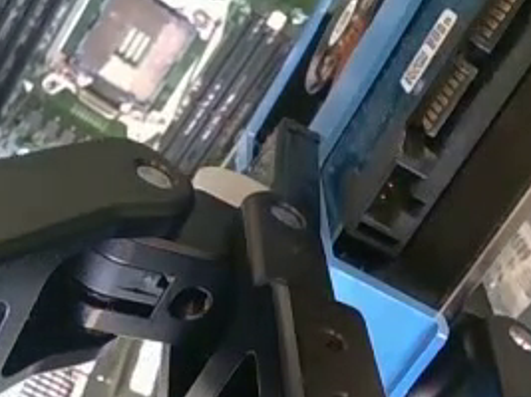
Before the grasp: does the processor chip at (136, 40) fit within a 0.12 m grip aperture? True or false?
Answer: True.
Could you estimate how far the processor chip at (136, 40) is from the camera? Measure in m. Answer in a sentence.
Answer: The processor chip at (136, 40) sits about 0.458 m away.
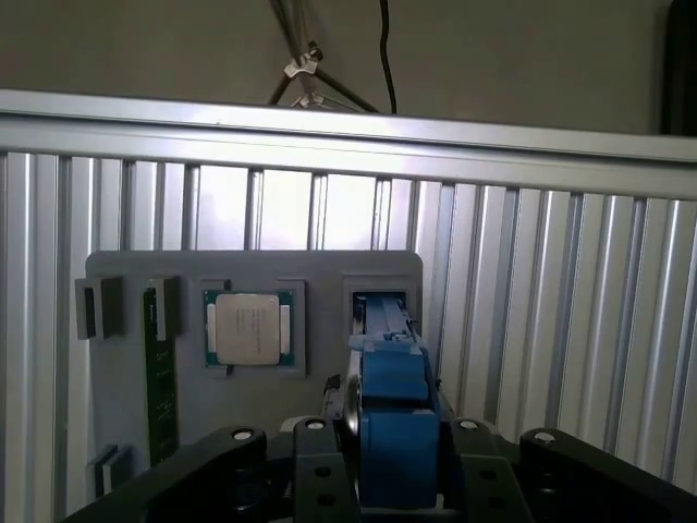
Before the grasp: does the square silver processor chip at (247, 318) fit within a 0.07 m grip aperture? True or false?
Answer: True.
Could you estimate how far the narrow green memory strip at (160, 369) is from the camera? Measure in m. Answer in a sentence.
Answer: The narrow green memory strip at (160, 369) sits about 0.257 m away.
